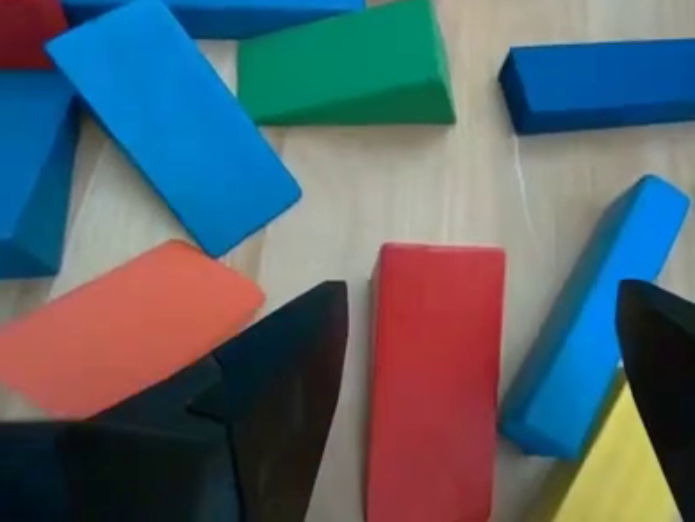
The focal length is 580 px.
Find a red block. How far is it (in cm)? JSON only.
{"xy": [437, 282], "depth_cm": 13.1}
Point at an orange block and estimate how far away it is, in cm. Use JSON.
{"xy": [129, 328], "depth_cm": 11.7}
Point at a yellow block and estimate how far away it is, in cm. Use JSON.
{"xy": [608, 489], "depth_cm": 12.9}
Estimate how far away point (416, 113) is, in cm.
16.8
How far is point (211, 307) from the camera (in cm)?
13.6
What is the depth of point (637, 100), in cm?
17.6
